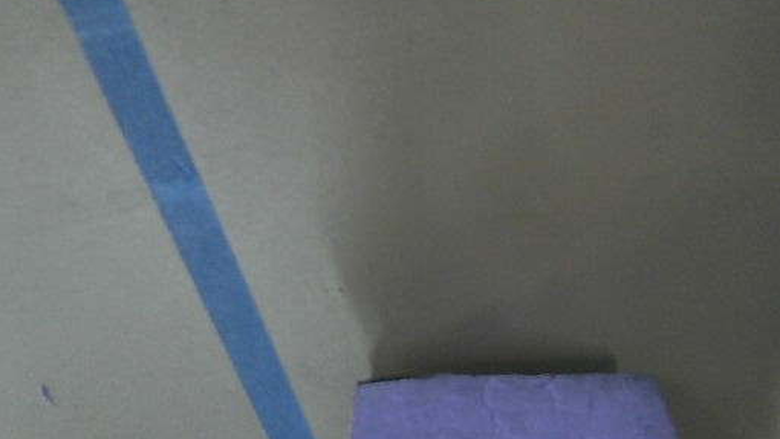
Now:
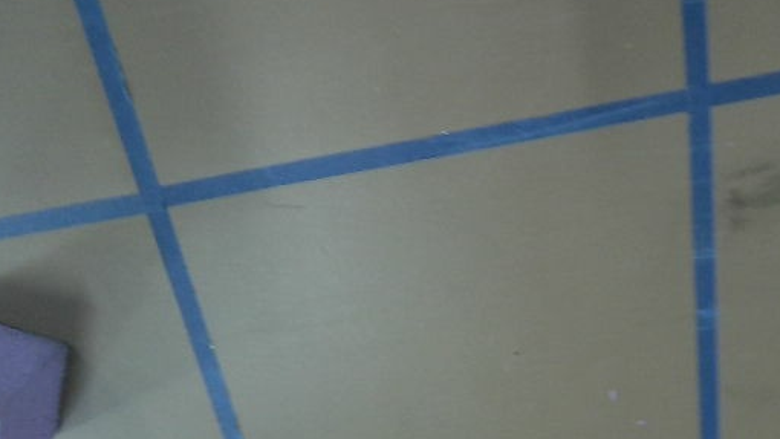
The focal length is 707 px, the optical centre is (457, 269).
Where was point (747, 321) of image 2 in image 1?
[297, 203]
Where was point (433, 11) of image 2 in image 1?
out of view
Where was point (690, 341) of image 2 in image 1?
[174, 258]
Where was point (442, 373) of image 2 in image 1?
out of view
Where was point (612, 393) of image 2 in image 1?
[44, 383]
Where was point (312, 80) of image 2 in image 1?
out of view
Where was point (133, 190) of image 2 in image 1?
out of view
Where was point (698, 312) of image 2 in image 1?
[163, 184]
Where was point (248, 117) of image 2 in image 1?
out of view
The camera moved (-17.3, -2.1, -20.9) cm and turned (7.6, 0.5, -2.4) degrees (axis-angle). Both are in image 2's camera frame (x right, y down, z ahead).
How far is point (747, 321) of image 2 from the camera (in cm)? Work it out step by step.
Match in image 1: (297, 203)
Lens distortion: small
With the camera's turn undone = (297, 203) rotated by (-7.6, -0.5, 2.4) degrees = (292, 290)
Disparity in x = 292 - 747 = -455 px
Pixels from centre = 292 - 457 = -165 px
Depth = (focal length · move right - pixels from centre · move ahead) / disparity = (707 · (-17.3) - (-165) · (-20.9)) / (-455) = (-12231.1 - 3448.5) / (-455) = -15679.6 / (-455) = 34.5 cm
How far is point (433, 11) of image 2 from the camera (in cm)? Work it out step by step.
Match in image 1: out of view, so can't triangulate
Depth ≈ 29.0 cm
